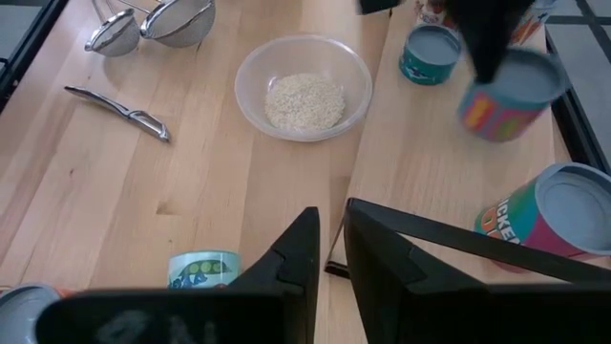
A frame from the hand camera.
Must the end effector translate rightward to align with the peeler? Return a boolean. -> False
Looking at this frame, how far are the fingertips from the strainers? Use millimeters. Digits only. -> 441
Tell me the along-axis distance from the gripper's tips to the peeler. Use millimeters. Digits only. -> 282
